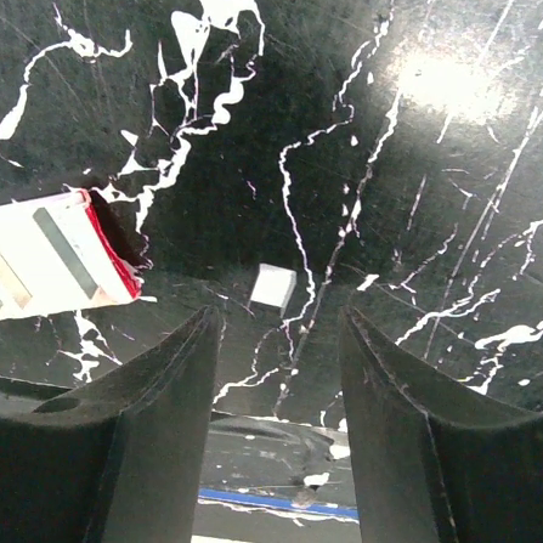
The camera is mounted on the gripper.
Range to the opened red-and-white cardboard box? Report lengths in cm.
15.8

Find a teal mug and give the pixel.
No teal mug in this image.

